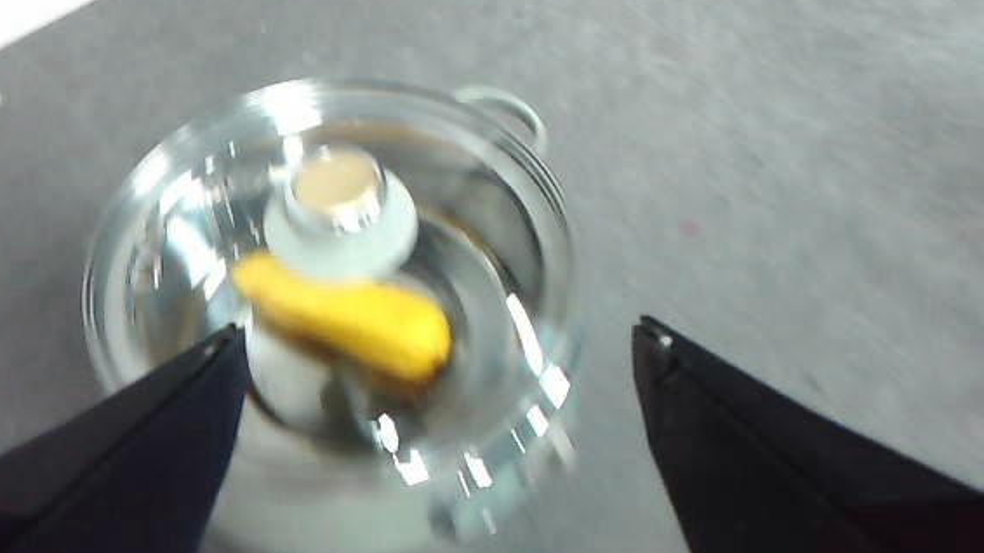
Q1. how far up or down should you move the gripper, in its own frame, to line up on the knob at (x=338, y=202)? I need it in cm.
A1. The up/down offset of the knob at (x=338, y=202) from the tool axis, in the tool frame, is 5.4 cm down.

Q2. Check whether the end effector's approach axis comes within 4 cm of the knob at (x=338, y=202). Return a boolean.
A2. false

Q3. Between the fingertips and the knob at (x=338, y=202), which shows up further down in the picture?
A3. In the picture, the fingertips appear further down.

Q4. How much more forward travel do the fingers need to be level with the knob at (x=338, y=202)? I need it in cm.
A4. 20.3 cm.

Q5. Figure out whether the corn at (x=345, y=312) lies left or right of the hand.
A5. The answer is left.

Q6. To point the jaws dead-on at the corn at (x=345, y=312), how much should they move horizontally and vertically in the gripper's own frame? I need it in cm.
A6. The gripper should go 5.2 cm to the left and 14.1 cm down.

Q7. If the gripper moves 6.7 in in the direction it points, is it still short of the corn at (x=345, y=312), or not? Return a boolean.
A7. true

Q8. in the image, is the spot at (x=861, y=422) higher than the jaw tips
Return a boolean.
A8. False.

